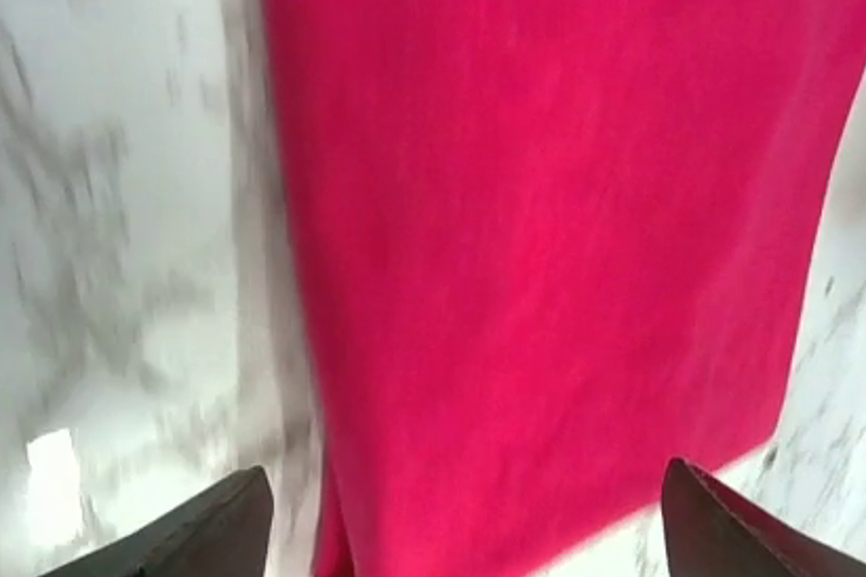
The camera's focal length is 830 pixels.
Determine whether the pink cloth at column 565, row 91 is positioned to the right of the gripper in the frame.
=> Yep.
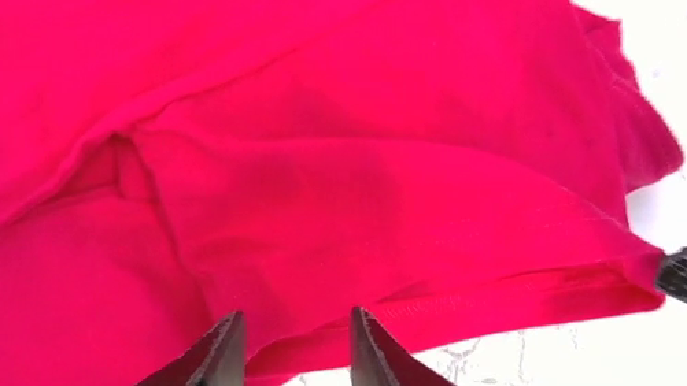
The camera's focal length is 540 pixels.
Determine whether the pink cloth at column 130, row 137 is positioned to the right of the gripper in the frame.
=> Nope.
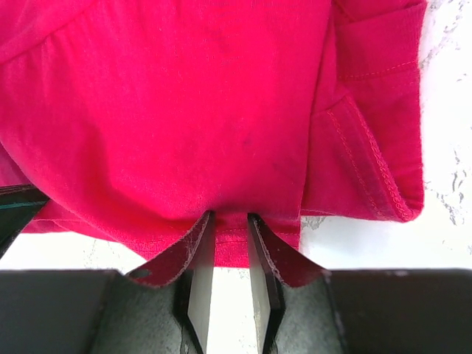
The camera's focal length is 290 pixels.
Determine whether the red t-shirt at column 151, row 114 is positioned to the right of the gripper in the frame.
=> Nope.
